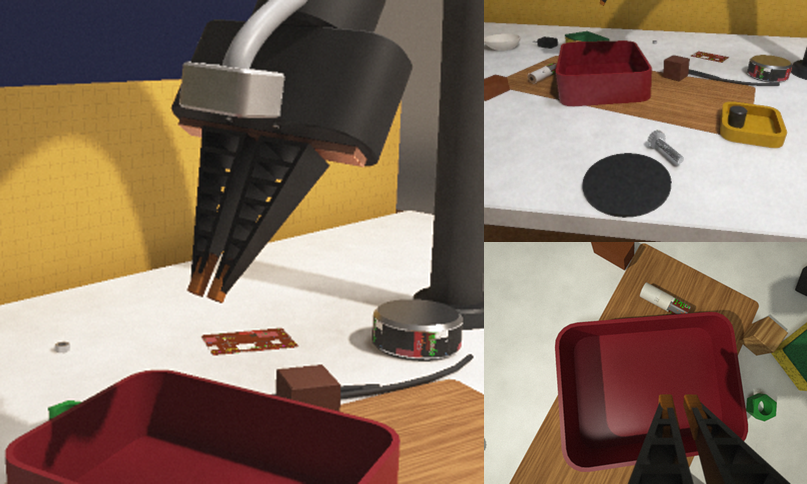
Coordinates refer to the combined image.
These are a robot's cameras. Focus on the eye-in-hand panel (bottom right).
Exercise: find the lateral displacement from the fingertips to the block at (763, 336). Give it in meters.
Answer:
It comes to 0.135 meters right.
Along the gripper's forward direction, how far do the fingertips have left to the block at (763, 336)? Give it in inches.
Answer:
Still 5.4 inches.
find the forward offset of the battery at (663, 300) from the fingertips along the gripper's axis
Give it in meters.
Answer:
0.168 meters along the approach axis.
